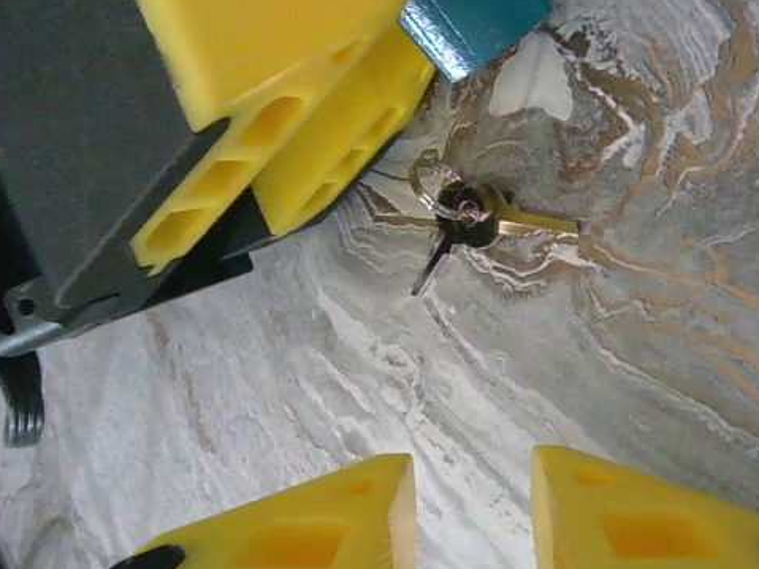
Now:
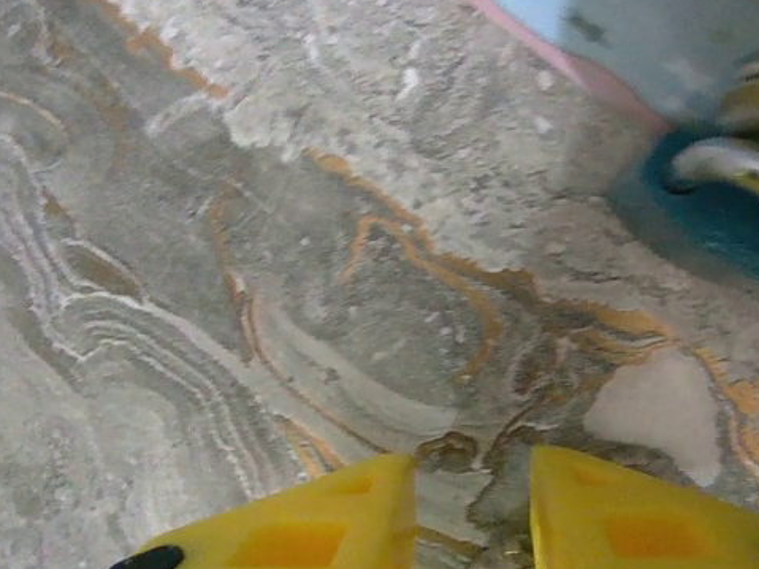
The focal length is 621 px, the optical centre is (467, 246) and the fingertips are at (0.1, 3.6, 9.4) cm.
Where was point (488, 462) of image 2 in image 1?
[444, 160]
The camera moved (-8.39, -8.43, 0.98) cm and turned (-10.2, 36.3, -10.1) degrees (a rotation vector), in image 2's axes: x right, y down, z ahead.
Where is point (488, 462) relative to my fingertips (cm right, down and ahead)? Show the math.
Same point in image 1: (444, 160)
Lens distortion: small
Corrected for the turn = (444, 160) rotated by (10.2, -36.3, 10.1) degrees = (-2, -48)
Disparity in y = -48 - 462 = -510 px
Pixels from centre = -48 - 246 = -294 px
Depth = (focal length * move down - pixels from centre * move ahead) / disparity = (621 * (-8.43) - (-294) * 0.98) / (-510) = (-5235.03 - (-288.12)) / (-510) = -4946.91 / (-510) = 9.7 cm
Right of the camera = (x - centre x) * depth / focal length = (488 - 467) * 9.7 / 621 = 0.3 cm
Down from the camera = (y - centre y) * depth / focal length = (462 - 246) * 9.7 / 621 = 3.4 cm
From the fingertips = (right, down, depth) - fingertips = (0.3, 3.4, 9.7) - (0.1, 3.6, 9.4) = (0.2, -0.2, 0.3) cm
Between the fingers? yes
